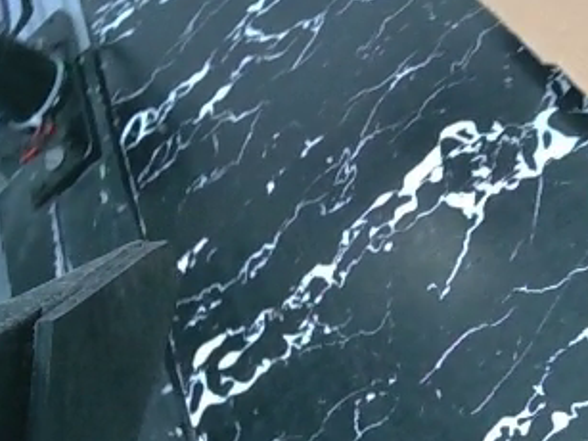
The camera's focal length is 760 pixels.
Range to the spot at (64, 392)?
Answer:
Depth: 11.0 cm.
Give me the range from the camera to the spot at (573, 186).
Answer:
Estimated at 32.1 cm.
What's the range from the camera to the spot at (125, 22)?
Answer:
Maybe 63.1 cm.
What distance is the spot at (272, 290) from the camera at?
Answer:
41.8 cm.
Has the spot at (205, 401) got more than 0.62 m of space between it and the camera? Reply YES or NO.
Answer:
NO
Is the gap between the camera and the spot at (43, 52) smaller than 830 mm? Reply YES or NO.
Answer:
YES
